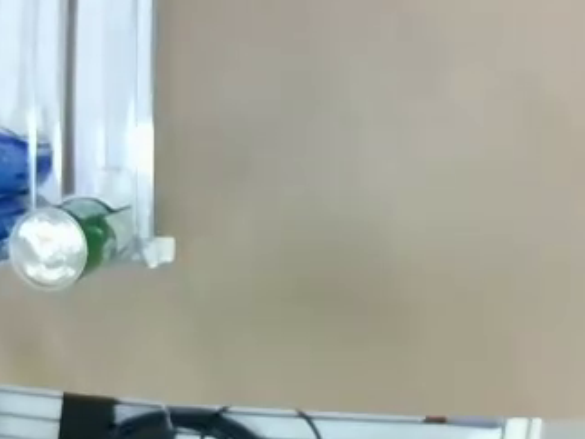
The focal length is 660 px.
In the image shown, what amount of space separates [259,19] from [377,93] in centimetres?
10.9

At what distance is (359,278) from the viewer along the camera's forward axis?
52.4 centimetres

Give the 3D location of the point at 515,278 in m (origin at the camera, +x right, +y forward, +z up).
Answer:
(0.183, 0.518, -0.046)

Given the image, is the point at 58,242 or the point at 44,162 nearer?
the point at 58,242

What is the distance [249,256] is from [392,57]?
19.4cm

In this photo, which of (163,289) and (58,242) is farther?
(163,289)

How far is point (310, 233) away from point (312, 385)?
127mm

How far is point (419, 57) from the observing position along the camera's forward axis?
50.3 centimetres

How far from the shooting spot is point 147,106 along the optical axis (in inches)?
20.05

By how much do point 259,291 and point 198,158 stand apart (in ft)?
0.383

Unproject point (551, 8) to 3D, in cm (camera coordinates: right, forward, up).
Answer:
(21.2, 49.4, 17.4)

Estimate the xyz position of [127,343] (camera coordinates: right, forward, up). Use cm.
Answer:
(-13.9, 53.8, -10.4)

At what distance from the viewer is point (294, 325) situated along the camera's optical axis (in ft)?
1.738

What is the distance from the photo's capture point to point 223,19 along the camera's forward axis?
505mm

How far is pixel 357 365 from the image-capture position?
1.743 ft

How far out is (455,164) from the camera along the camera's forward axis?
51.1cm

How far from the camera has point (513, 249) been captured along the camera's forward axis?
51.6 centimetres

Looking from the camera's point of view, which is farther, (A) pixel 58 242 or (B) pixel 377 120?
(B) pixel 377 120

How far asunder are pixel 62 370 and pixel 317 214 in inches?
10.26

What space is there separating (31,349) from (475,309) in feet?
1.255

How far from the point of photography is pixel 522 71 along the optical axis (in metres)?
0.501
